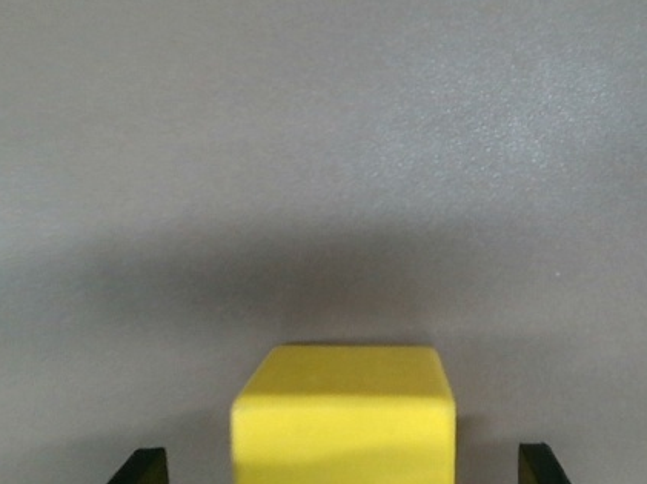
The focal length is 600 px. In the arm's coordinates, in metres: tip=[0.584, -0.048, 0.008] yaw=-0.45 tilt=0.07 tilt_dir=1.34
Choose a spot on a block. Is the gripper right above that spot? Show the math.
Block: pixel (345, 463)
Going straight down, the gripper lands at: (344, 456)
Error right in the picture ≈ 0.002 m
Error up in the picture ≈ 0.011 m
Picture right, in the arm's axes = (cos(yaw), sin(yaw)) = (cos(-0.45), sin(-0.45)) = (0.900, -0.435)
Picture up, in the arm's axes = (-sin(yaw), cos(yaw)) = (0.435, 0.900)
Move = error right × picture right + error up × picture up = 0.002 × (0.900, -0.435) + 0.011 × (0.435, 0.900) = (0.007, 0.009) m
Goal = tip + move = (0.584, -0.048) + (0.007, 0.009) = (0.591, -0.039) m
Length of the move = √(0.007² + 0.009²) = 0.011 m
Lined up (within 0.02 m)? 0.011 < 0.02, so yes
